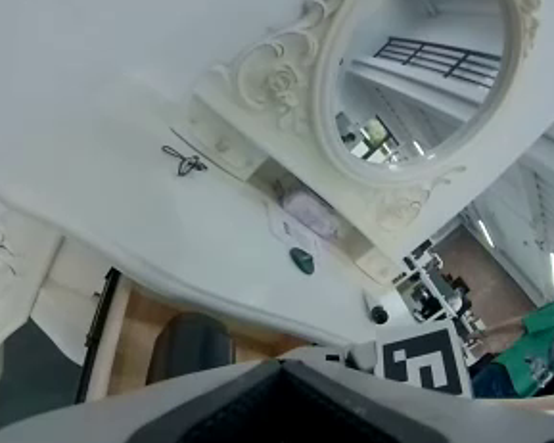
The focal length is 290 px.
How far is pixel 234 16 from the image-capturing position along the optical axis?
0.503m

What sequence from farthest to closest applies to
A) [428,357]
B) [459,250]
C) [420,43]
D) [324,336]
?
[459,250]
[420,43]
[324,336]
[428,357]

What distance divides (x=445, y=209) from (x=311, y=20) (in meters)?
0.710

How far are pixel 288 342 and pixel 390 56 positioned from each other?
6.100m

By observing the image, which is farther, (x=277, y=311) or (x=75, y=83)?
(x=75, y=83)

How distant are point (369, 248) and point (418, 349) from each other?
1.945 ft

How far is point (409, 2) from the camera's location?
4581 millimetres

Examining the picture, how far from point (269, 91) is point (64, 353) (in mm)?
589

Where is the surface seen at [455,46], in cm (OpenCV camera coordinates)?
(299.7, -293.7, 399.9)

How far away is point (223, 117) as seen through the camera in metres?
0.468

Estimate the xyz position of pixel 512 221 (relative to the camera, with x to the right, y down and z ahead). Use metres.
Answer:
(3.897, -0.005, 4.033)

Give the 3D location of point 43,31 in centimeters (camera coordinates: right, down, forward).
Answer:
(-49.2, -40.3, 44.5)

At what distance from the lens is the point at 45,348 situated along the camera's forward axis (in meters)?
0.315

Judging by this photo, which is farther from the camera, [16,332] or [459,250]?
[459,250]

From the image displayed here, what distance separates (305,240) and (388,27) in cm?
622.0

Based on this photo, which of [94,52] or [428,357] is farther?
[94,52]

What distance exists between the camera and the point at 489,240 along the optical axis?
522.1 cm

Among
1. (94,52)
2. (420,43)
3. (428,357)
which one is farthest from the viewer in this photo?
(420,43)

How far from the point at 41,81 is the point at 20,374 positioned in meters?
0.567

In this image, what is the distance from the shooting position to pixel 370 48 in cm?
525.9

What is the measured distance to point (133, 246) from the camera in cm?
24.9

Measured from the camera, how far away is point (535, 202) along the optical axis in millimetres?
3158

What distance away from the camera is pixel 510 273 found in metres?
5.023
